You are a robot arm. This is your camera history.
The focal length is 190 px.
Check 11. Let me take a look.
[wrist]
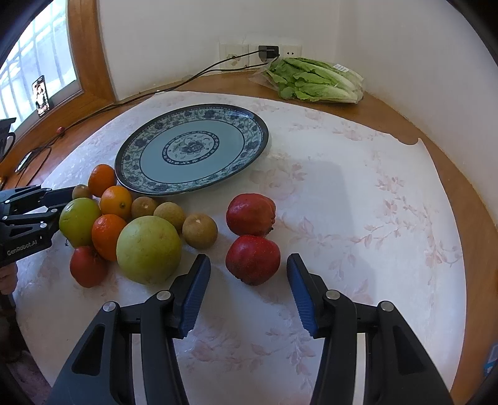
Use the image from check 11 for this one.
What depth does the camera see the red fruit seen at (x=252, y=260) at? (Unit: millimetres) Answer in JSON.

{"estimate_mm": 100}

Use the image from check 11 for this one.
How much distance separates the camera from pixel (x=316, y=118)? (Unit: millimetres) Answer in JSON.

{"estimate_mm": 260}

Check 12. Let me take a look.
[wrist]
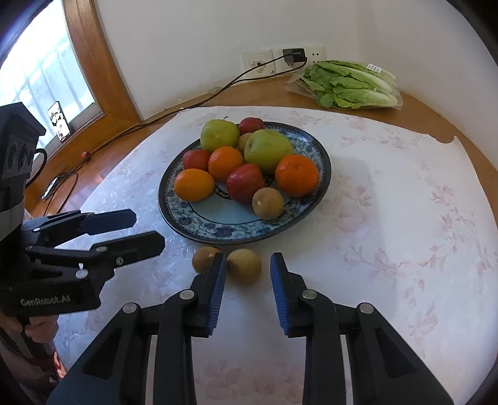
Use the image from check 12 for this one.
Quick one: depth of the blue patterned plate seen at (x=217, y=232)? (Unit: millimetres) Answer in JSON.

{"estimate_mm": 152}

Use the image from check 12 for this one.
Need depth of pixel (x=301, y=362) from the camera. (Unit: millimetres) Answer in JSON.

{"estimate_mm": 90}

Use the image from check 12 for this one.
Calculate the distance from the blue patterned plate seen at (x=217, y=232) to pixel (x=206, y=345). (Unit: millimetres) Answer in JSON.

{"estimate_mm": 89}

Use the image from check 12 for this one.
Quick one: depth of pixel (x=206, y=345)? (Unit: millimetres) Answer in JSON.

{"estimate_mm": 107}

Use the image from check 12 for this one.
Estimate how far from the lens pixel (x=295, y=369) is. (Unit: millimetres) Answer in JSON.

{"estimate_mm": 88}

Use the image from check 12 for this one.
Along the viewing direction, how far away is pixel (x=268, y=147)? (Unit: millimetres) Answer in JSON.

{"estimate_mm": 159}

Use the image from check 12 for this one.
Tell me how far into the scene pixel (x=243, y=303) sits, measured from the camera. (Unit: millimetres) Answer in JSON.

{"estimate_mm": 123}

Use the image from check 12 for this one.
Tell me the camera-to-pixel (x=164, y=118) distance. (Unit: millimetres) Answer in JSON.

{"estimate_mm": 405}

